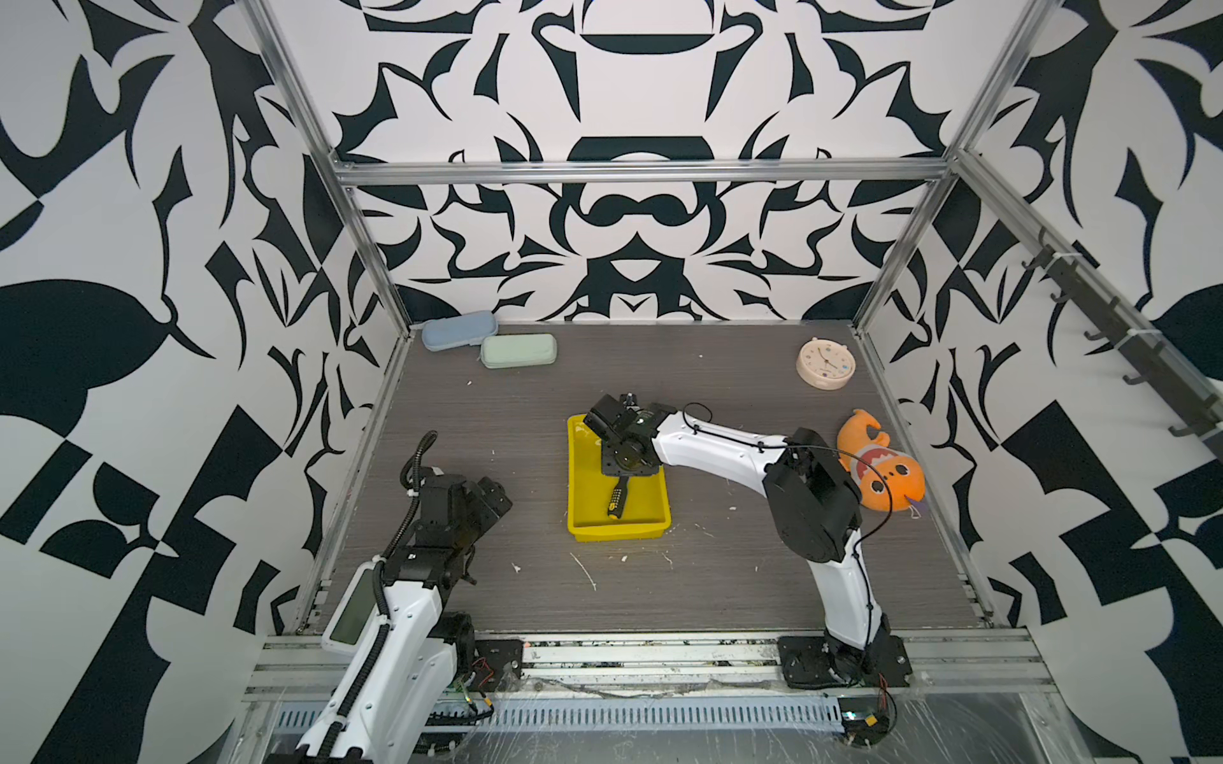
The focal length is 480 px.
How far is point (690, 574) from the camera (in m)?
0.845
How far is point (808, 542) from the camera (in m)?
0.535
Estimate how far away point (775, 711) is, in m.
0.721
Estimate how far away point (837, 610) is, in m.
0.623
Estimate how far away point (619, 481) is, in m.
0.939
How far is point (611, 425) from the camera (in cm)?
74.6
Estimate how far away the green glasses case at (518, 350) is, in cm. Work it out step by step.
Edge pixels: (478, 353), (558, 346)
Actual span: about 19.1 cm
Apparent span = sqrt((558 - 478)^2 + (353 - 346)^2) = 80 px
Depth = focal length * actual span / apparent span = 480 * 19.1 / 80 = 114.6 cm
